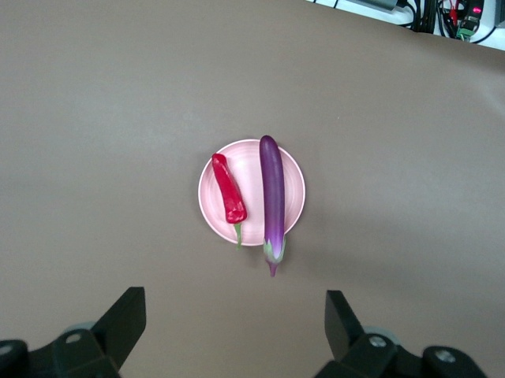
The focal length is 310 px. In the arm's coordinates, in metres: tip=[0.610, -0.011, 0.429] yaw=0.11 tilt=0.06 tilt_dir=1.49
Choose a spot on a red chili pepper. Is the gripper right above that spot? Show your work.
Red chili pepper: at (235, 210)
Spot straight below the gripper: (247, 218)
Error right in the picture ≈ -0.021 m
Error up in the picture ≈ 0.019 m
Picture right, in the arm's axes = (cos(yaw), sin(yaw)) = (cos(0.11), sin(0.11)) = (0.994, 0.110)
Picture up, in the arm's axes = (-sin(yaw), cos(yaw)) = (-0.110, 0.994)
Move = error right × picture right + error up × picture up = -0.021 × (0.994, 0.110) + 0.019 × (-0.110, 0.994) = (-0.023, 0.017) m
New position = tip + move = (0.610, -0.011) + (-0.023, 0.017) = (0.587, 0.006) m
Distance to move = √((-0.023)² + 0.017²) = 0.029 m
Lined up (within 0.02 m)? 0.029 ≥ 0.02, so no
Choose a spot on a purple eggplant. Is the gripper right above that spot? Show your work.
Purple eggplant: at (272, 172)
Spot straight below the gripper: (247, 218)
Error right in the picture ≈ 0.047 m
Error up in the picture ≈ 0.085 m
Picture right, in the arm's axes = (cos(yaw), sin(yaw)) = (cos(0.11), sin(0.11)) = (0.994, 0.110)
Picture up, in the arm's axes = (-sin(yaw), cos(yaw)) = (-0.110, 0.994)
Move = error right × picture right + error up × picture up = 0.047 × (0.994, 0.110) + 0.085 × (-0.110, 0.994) = (0.037, 0.090) m
New position = tip + move = (0.610, -0.011) + (0.037, 0.090) = (0.647, 0.079) m
Distance to move = √(0.037² + 0.090²) = 0.097 m
Lined up (within 0.02 m)? 0.097 ≥ 0.02, so no
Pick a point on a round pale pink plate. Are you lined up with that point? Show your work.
Round pale pink plate: at (242, 153)
Spot straight below the gripper: (247, 218)
Error right in the picture ≈ -0.006 m
Error up in the picture ≈ 0.126 m
Picture right, in the arm's axes = (cos(yaw), sin(yaw)) = (cos(0.11), sin(0.11)) = (0.994, 0.110)
Picture up, in the arm's axes = (-sin(yaw), cos(yaw)) = (-0.110, 0.994)
Move = error right × picture right + error up × picture up = -0.006 × (0.994, 0.110) + 0.126 × (-0.110, 0.994) = (-0.020, 0.125) m
New position = tip + move = (0.610, -0.011) + (-0.020, 0.125) = (0.590, 0.114) m
Distance to move = √((-0.020)² + 0.125²) = 0.127 m
Lined up (within 0.02 m)? 0.127 ≥ 0.02, so no
